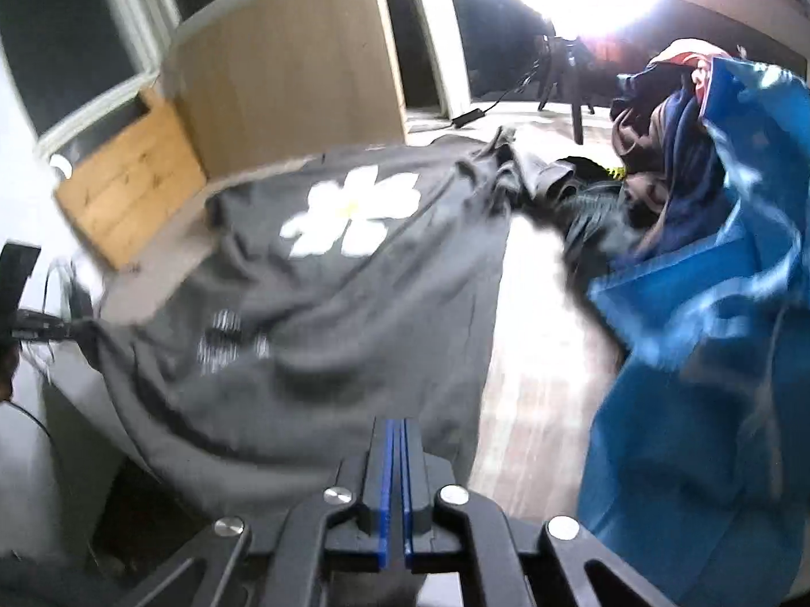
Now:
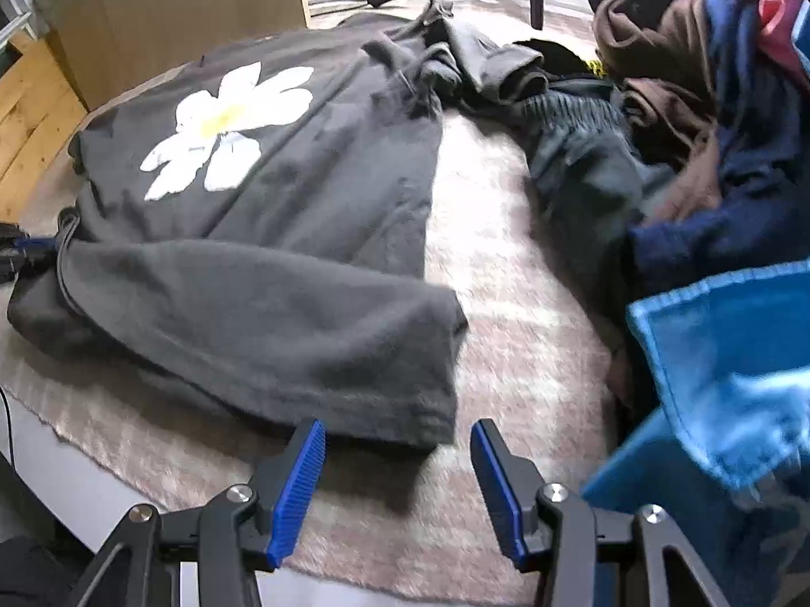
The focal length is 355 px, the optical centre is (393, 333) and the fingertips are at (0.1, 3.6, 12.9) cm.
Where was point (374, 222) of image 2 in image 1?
[466, 280]
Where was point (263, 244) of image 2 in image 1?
[395, 292]
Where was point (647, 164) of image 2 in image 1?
[633, 233]
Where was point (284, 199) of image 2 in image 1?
[406, 264]
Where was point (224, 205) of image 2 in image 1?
[358, 266]
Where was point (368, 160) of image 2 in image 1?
[462, 242]
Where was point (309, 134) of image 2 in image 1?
[422, 223]
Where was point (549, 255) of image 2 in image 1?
[577, 302]
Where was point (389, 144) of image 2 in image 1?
[476, 232]
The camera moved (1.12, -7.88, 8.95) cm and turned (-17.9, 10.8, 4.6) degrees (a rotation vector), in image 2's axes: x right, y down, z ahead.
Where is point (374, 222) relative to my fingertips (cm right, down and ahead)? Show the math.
Same point in image 1: (466, 280)
Lens distortion: small
Without the rotation = (466, 280) rotated by (17.9, -10.8, -4.6) degrees = (392, 155)
Parallax in y = 155 - 222 = -67 px
Pixels from centre = 155 - 333 = -178 px
Depth = (focal length · move down - pixels from centre · move ahead) / parallax = (355 · (-7.88) - (-178) · 8.95) / (-67) = (-2797.4 - (-1593.1)) / (-67) = -1204.3 / (-67) = 18.0 cm
Right of the camera ≈ -1.0 cm
Down from the camera ≈ -5.9 cm
From the fingertips = (right, down, depth) - fingertips = (-1.0, -5.9, 18.0) - (0.1, 3.6, 12.9) = (-1.1, -9.5, 5.1) cm
Between the fingers? no
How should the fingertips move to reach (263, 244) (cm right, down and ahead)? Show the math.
Same point in image 1: (395, 292)
Lens distortion: small
Without the rotation = (395, 292) rotated by (17.9, -10.8, -4.6) degrees = (315, 172)
Parallax in y = 172 - 244 = -72 px
Pixels from centre = 172 - 333 = -161 px
Depth = (focal length · move down - pixels from centre · move ahead) / parallax = (355 · (-7.88) - (-161) · 8.95) / (-72) = (-2797.4 - (-1440.95)) / (-72) = -1356.45 / (-72) = 18.8 cm
Right of the camera ≈ -7.5 cm
Down from the camera ≈ -5.1 cm
From the fingertips = (right, down, depth) - fingertips = (-7.5, -5.1, 18.8) - (0.1, 3.6, 12.9) = (-7.6, -8.7, 5.9) cm
Between the fingers? no
